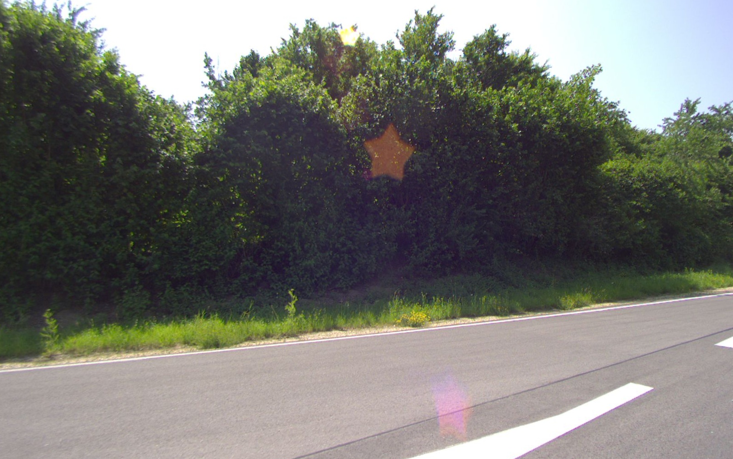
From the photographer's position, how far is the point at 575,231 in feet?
61.5

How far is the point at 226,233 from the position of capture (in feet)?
39.2

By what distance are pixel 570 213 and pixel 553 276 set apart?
3622 millimetres

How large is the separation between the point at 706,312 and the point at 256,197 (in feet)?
37.7

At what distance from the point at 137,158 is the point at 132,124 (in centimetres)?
88

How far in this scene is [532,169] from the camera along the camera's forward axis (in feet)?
56.1

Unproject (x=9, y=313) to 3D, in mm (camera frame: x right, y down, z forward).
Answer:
(-7924, 1802, 10365)

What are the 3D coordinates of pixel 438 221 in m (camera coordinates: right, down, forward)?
(2.42, -0.26, 15.26)

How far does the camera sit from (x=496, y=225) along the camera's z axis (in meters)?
16.1

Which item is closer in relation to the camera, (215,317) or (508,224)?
(215,317)

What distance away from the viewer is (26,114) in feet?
37.2

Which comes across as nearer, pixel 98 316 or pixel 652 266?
pixel 98 316

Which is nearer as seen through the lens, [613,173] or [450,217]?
[450,217]

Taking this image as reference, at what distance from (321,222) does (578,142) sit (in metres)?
9.92

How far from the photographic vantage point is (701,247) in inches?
891

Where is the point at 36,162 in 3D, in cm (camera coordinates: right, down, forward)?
(-778, -150, 1105)

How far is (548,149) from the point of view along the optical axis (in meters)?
16.5

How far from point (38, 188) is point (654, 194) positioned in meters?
23.0

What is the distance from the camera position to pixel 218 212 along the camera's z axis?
1252 centimetres

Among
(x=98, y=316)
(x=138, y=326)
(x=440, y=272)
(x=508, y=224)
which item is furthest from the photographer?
(x=508, y=224)

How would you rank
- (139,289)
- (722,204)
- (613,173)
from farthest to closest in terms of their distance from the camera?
(722,204) → (613,173) → (139,289)

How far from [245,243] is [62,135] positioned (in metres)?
4.90

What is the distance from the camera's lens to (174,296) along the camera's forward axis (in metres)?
11.1
